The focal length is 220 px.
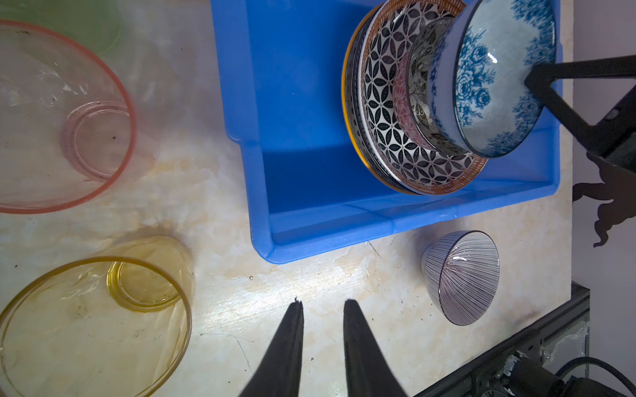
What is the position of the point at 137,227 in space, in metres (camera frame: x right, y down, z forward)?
(-0.162, 0.031, 0.196)

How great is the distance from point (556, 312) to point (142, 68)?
2.620 ft

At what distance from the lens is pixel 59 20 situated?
0.17 m

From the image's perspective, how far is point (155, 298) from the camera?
20.1 cm

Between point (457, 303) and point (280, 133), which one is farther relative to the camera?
point (457, 303)

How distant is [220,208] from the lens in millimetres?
220

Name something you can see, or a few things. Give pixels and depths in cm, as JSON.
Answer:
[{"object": "pink tumbler", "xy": [65, 120], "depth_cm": 17.4}, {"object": "bin floor", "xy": [292, 103], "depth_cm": 23.6}]

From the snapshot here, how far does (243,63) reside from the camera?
0.13m

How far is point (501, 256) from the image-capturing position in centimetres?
39.8

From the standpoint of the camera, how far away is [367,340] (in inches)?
2.79

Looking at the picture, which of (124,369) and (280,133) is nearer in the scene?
(124,369)

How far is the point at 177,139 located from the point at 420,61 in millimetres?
219

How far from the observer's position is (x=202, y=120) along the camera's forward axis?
0.21 metres

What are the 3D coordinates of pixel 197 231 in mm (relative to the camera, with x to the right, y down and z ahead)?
(-119, 37, 214)

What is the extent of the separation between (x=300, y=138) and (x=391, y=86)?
11.6cm

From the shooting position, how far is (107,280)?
7.26 inches

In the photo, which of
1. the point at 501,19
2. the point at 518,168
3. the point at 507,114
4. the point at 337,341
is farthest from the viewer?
the point at 518,168

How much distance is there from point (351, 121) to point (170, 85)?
168 millimetres
